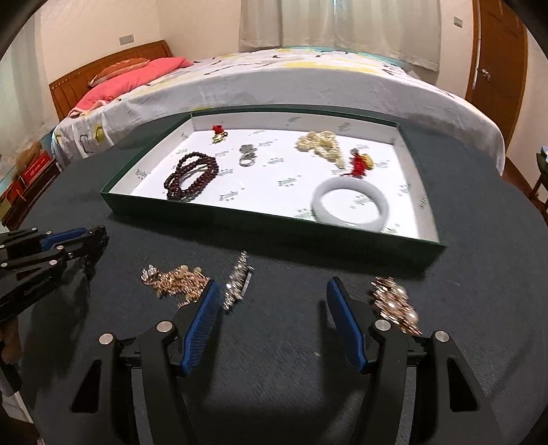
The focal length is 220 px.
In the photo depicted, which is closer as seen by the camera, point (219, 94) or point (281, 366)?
point (281, 366)

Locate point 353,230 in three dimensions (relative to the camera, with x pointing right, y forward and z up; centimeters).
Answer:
(4.7, 12.2, -0.5)

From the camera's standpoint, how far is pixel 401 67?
3.775ft

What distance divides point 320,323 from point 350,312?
0.149 ft

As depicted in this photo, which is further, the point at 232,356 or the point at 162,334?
the point at 232,356

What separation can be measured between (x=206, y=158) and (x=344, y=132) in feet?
0.616

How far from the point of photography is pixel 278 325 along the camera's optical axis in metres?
0.122

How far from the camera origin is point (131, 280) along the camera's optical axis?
148mm

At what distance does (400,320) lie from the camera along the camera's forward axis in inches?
4.06

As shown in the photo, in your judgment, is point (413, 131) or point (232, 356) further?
point (413, 131)

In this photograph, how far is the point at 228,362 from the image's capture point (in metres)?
0.107

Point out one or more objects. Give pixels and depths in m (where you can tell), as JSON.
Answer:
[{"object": "white bangle", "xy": [351, 205]}, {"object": "door", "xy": [495, 58]}, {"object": "green tray", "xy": [271, 219], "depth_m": 0.135}, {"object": "rose-gold brooch", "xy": [393, 303], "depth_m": 0.110}, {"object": "dark red bead bracelet", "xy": [191, 175]}, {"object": "bed", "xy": [306, 86], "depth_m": 0.404}]

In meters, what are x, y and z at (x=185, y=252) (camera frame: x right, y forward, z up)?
(-0.072, 0.164, -0.024)

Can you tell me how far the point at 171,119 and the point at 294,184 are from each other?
435 mm

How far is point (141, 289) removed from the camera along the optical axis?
0.142 meters

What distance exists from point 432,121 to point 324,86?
0.858 ft

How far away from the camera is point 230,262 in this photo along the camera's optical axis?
6.12 inches

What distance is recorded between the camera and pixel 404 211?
17.4cm
